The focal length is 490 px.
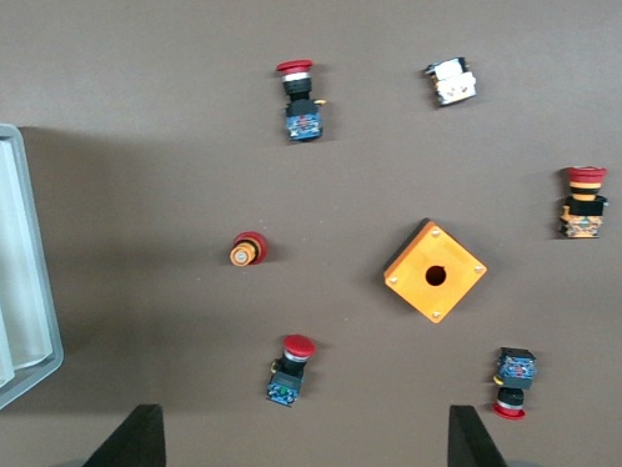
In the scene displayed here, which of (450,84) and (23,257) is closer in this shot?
(450,84)

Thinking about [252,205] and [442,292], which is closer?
[442,292]

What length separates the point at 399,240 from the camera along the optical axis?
1.779 ft

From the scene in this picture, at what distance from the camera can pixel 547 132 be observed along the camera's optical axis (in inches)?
19.93

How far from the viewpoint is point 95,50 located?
0.54 m

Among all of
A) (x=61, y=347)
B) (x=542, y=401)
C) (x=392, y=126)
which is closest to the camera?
(x=392, y=126)

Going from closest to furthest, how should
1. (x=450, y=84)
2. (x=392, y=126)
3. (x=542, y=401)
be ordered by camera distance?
(x=450, y=84) < (x=392, y=126) < (x=542, y=401)

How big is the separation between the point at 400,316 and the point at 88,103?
42.2cm

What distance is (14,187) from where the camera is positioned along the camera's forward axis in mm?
555

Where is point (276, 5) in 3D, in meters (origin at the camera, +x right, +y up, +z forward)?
(-0.035, 0.236, 0.515)

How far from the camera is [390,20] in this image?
1.656 ft

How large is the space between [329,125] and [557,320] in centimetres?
34.5

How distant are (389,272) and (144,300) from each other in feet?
0.97

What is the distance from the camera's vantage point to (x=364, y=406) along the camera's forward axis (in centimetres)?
58.2

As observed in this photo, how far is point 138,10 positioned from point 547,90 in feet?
1.44

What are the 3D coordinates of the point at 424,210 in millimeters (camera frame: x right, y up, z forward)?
(126, 26, 534)

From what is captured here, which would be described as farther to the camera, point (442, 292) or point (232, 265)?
point (232, 265)

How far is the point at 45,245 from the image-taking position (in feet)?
1.93

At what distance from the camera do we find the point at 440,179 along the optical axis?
1.727 ft

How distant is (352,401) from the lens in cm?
58.2

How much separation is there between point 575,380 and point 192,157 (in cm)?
51.6

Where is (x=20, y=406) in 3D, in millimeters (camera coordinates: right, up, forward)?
(-368, -220, 629)

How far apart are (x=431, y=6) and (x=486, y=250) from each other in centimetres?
26.5
